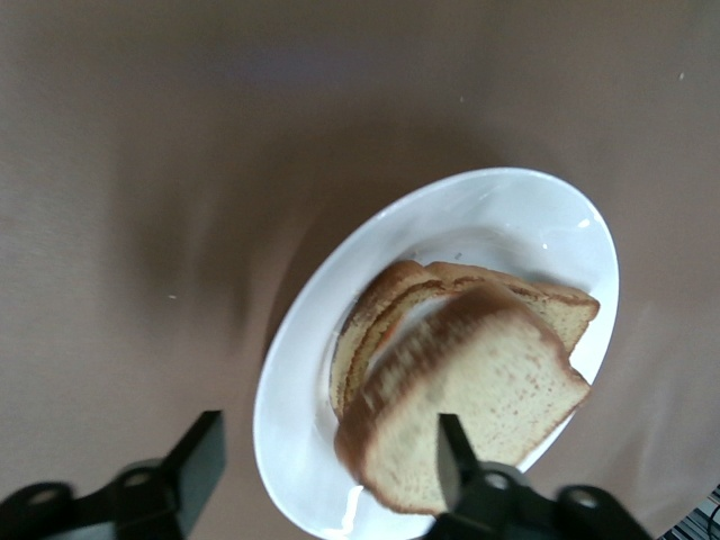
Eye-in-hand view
**Tell me how far it is between the point at (244, 173) and the top slice @ (467, 406).**
Straight line: 13.3 cm.

**What is the distance between the camera and the top slice @ (467, 406)?**
18.0 cm, roughly.

**Tell me how far into the scene the point at (244, 173) sits, measured from the camera.**
Looks like 17.9 cm.

**Judging from the image, how far is the point at (19, 500) from the point at (105, 230)?**
Looks like 9.7 cm.

